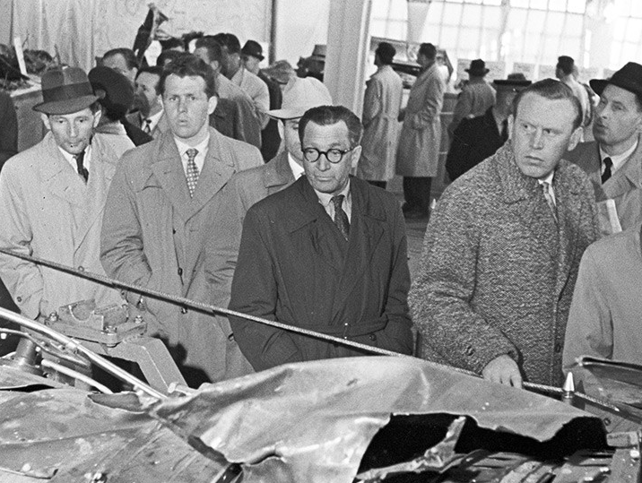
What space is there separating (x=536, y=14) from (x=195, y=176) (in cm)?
1235

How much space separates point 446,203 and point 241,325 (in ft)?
2.18

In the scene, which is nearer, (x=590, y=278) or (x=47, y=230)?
(x=590, y=278)

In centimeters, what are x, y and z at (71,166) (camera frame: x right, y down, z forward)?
(-90, -27, 397)

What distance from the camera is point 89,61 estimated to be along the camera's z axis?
419 inches

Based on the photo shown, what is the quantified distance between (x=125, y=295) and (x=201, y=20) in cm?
801

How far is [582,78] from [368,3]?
6.83 meters

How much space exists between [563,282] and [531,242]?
163mm

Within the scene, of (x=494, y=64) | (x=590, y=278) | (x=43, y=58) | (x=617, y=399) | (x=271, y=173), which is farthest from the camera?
(x=494, y=64)

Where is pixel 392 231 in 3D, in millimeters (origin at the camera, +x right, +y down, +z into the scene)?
(214, -30, 3316)

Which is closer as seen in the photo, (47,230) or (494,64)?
(47,230)

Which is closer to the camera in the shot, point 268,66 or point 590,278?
point 590,278

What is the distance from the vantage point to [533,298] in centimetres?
290

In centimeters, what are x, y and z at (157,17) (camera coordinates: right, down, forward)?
(-162, -222, 1089)

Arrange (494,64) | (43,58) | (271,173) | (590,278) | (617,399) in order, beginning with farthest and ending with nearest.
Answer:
1. (494,64)
2. (43,58)
3. (271,173)
4. (590,278)
5. (617,399)

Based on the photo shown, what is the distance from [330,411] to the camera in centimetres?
166

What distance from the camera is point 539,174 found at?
2.89 m

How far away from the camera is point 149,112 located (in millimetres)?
6375

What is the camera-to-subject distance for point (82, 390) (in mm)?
2237

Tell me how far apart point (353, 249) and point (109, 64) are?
495cm

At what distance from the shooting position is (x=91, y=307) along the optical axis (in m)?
3.12

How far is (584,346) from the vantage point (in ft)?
9.16

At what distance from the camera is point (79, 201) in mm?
3980
